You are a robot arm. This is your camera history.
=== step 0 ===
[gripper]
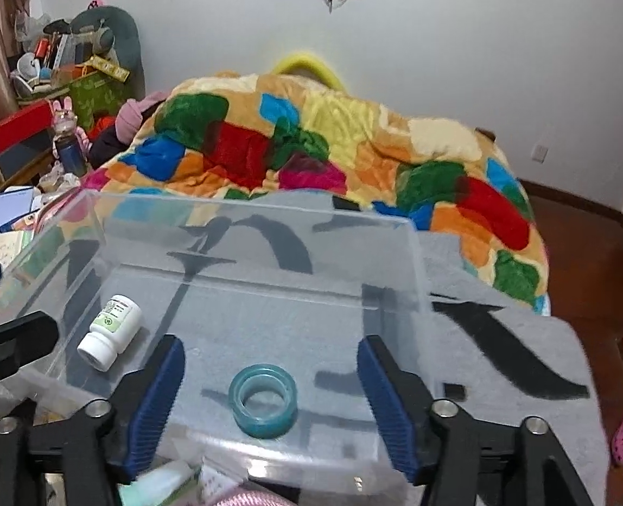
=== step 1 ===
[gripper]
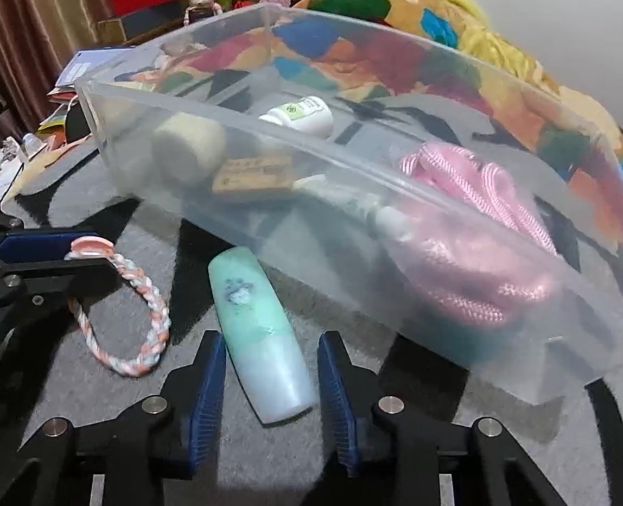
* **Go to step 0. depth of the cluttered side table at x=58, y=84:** 112.6 cm
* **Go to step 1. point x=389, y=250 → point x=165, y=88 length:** 15.3 cm
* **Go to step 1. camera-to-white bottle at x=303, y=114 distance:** 17.3 cm
